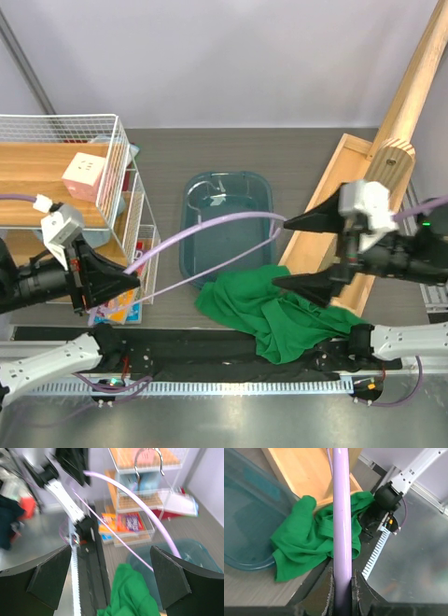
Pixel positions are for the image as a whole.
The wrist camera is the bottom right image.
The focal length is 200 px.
The spot at (324, 567) has a depth from the camera of 0.582 meters.
From the spot at (226, 551) to the spot at (372, 492) it is 0.542 meters.
The camera is separated from the spot at (372, 492) by 0.790 meters.
The image puts the spot at (226, 551) at a depth of 0.519 meters.
Compared with the spot at (346, 549), the spot at (236, 461) is farther from the lens by 0.460 meters.
